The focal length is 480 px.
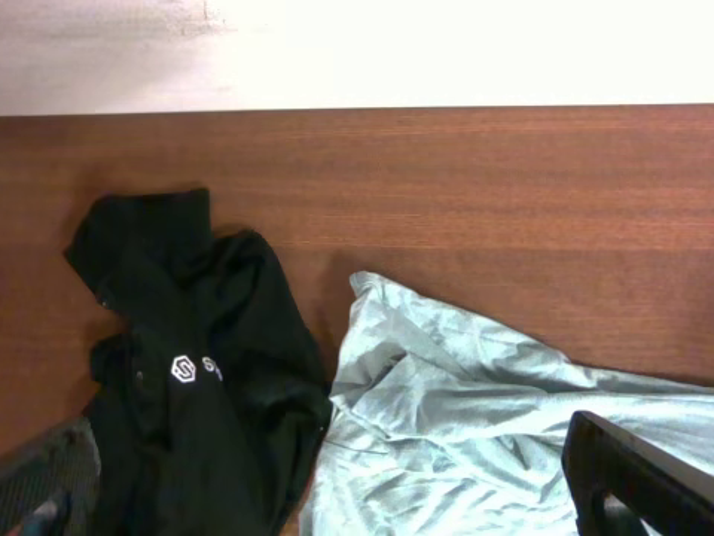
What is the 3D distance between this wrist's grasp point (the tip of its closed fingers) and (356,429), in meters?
0.320

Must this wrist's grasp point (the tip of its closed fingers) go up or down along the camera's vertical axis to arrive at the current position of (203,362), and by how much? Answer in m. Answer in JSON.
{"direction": "down", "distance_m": 0.041}

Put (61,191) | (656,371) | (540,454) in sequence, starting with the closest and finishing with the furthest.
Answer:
(540,454)
(656,371)
(61,191)

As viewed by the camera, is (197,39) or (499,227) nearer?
(197,39)

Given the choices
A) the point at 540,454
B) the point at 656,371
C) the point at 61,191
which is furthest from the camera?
the point at 61,191

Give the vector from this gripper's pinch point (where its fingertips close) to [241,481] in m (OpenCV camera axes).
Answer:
(-0.086, 0.134, 0.279)

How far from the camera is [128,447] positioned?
408 mm

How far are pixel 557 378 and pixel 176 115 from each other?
0.457m

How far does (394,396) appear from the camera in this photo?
375mm

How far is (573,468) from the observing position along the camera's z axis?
0.095 metres

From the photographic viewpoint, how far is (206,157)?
19.66 inches

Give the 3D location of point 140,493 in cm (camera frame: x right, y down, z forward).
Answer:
(-18.6, 19.3, 40.2)

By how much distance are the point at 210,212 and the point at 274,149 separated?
3.62 inches

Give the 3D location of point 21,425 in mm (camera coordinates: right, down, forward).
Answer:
(-320, 150, 441)

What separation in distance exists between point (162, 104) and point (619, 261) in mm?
480

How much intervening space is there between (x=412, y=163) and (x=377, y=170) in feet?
0.119

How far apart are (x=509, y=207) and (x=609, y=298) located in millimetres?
120

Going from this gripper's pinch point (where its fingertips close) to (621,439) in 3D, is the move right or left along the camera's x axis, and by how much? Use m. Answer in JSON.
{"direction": "right", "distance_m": 0.049}

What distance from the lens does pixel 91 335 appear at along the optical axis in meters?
0.458

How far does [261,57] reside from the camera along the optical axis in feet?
1.408

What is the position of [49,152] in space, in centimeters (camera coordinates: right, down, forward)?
(-33.9, -12.7, 51.3)

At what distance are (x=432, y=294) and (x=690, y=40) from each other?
0.965 feet

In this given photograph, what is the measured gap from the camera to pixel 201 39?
1.333ft

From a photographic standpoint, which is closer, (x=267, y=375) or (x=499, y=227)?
(x=267, y=375)

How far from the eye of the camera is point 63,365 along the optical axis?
0.453m

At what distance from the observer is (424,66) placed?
438 millimetres

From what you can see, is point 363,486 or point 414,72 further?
point 414,72
